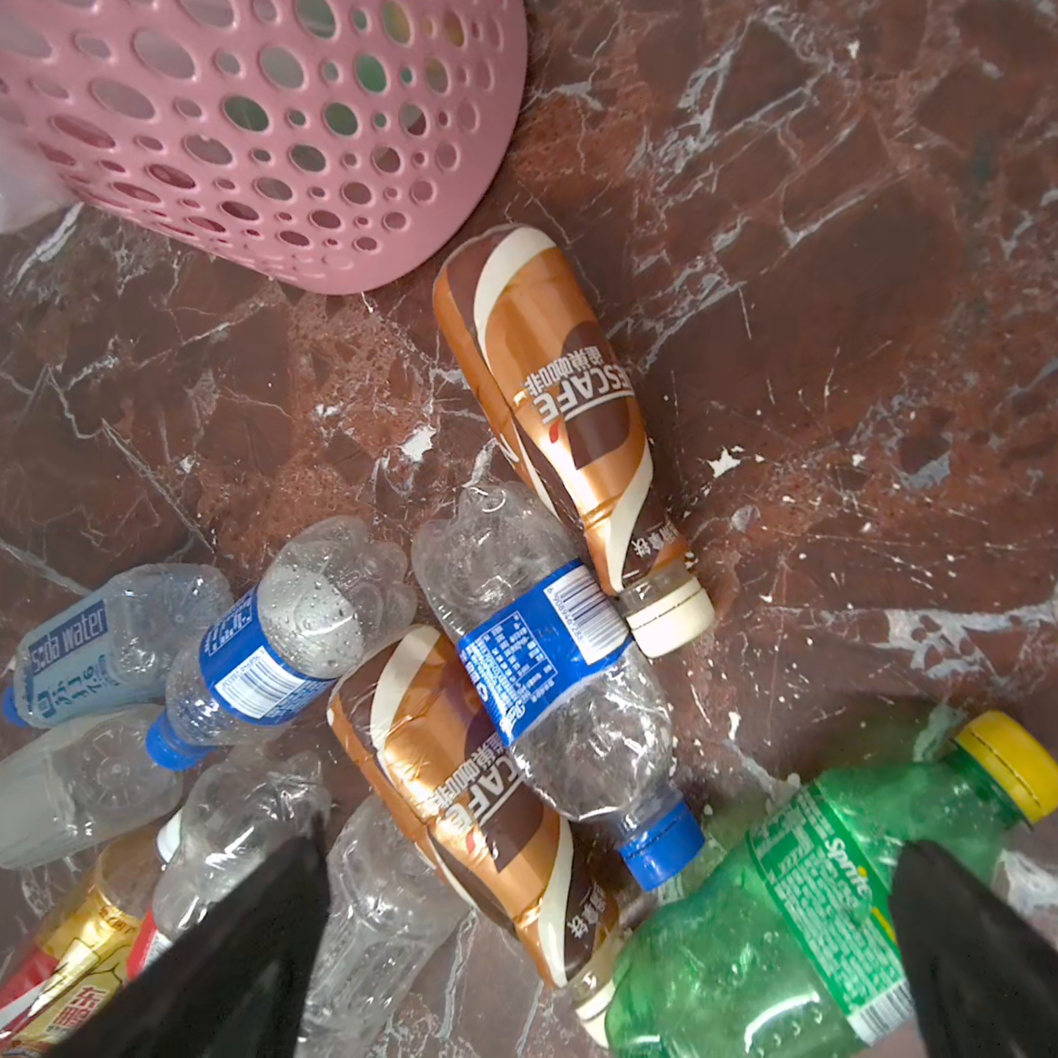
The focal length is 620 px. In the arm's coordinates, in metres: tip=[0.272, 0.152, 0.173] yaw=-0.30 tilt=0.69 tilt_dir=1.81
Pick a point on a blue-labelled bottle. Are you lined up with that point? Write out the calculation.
Blue-labelled bottle: at (554, 661)
Going straight down, the gripper lands at: (755, 696)
Gap right in the picture ≈ -0.068 m
Gap up in the picture ≈ 0.014 m
Picture right, in the arm's axes = (cos(yaw), sin(yaw)) = (cos(-0.30), sin(-0.30)) = (0.955, -0.296)
Picture up, in the arm's axes = (-sin(yaw), cos(yaw)) = (0.296, 0.955)
Move = gap right × picture right + gap up × picture up = -0.068 × (0.955, -0.296) + 0.014 × (0.296, 0.955) = (-0.061, 0.033) m
Target = tip + move = (0.272, 0.152) + (-0.061, 0.033) = (0.211, 0.185) m
Distance to move = √((-0.061)² + 0.033²) = 0.069 m
Lined up (within 0.02 m)? 0.069 ≥ 0.02, so no
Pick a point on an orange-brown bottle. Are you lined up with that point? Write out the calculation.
Orange-brown bottle: at (548, 380)
Going straight down, the gripper lands at: (755, 696)
Gap right in the picture ≈ -0.061 m
Gap up in the picture ≈ 0.111 m
Picture right, in the arm's axes = (cos(yaw), sin(yaw)) = (cos(-0.30), sin(-0.30)) = (0.955, -0.296)
Picture up, in the arm's axes = (-sin(yaw), cos(yaw)) = (0.296, 0.955)
Move = gap right × picture right + gap up × picture up = -0.061 × (0.955, -0.296) + 0.111 × (0.296, 0.955) = (-0.025, 0.124) m
Target = tip + move = (0.272, 0.152) + (-0.025, 0.124) = (0.247, 0.276) m
Distance to move = √((-0.025)² + 0.124²) = 0.126 m
Lined up (within 0.02 m)? 0.126 ≥ 0.02, so no
